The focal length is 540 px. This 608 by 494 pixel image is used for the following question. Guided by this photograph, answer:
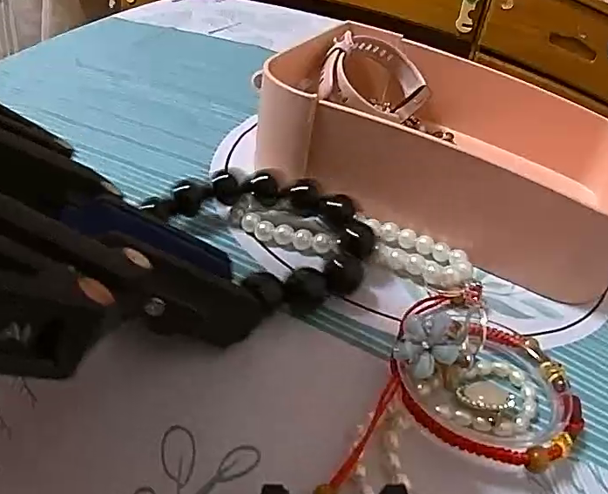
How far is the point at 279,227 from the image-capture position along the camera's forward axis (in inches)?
8.20

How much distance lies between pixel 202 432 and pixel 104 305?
0.063 m

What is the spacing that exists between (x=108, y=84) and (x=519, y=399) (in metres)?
0.294

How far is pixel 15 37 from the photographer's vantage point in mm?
1235

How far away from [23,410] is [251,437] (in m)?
0.069

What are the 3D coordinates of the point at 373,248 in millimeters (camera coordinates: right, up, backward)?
(26, 0, -202)

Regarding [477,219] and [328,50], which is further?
[328,50]

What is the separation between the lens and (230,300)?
0.149 meters

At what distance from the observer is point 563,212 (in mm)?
182

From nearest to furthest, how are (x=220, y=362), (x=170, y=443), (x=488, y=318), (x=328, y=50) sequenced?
(x=170, y=443) → (x=220, y=362) → (x=488, y=318) → (x=328, y=50)

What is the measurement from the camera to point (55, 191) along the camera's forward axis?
0.465ft

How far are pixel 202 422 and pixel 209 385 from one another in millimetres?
13

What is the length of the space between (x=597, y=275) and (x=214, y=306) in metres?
0.151

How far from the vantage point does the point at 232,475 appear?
129 mm

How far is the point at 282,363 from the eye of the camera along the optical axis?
0.528ft

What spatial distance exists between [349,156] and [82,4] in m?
1.307

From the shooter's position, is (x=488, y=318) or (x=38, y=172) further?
(x=488, y=318)

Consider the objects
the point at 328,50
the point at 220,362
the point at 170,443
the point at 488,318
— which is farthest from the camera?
the point at 328,50

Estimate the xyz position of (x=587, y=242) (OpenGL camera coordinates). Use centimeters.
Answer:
(10.7, 0.6, -18.4)

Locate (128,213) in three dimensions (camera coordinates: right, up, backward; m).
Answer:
(-0.049, 0.011, -0.144)

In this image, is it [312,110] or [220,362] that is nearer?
[220,362]

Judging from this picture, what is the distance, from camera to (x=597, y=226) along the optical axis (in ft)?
0.588

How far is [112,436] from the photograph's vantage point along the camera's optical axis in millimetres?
134
